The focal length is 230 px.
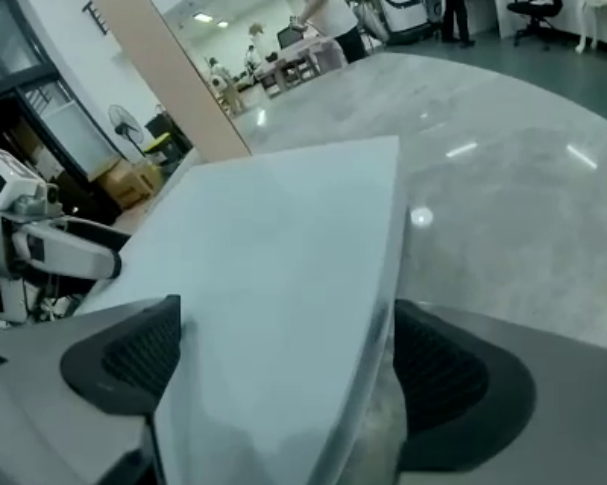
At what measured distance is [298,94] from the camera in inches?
19.99

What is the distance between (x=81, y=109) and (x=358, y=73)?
13.803 ft

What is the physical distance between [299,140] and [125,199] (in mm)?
3370

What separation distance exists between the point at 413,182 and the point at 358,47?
1788mm

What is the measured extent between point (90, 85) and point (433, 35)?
5.661m

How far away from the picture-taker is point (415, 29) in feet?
7.659

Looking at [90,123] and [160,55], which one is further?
[90,123]

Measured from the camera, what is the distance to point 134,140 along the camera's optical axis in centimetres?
271.7

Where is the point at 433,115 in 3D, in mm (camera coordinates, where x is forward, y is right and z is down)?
(234, 164, -147)

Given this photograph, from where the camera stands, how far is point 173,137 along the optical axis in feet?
10.286

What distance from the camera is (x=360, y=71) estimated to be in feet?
1.420

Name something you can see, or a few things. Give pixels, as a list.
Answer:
- white box [279, 253]

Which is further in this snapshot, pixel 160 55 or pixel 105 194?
pixel 105 194

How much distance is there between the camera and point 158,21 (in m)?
0.145

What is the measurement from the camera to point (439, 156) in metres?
0.197

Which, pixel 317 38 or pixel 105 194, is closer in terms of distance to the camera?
pixel 317 38

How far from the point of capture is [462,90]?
237mm

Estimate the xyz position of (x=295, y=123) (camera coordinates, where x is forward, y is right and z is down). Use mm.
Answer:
(393, -13, -224)
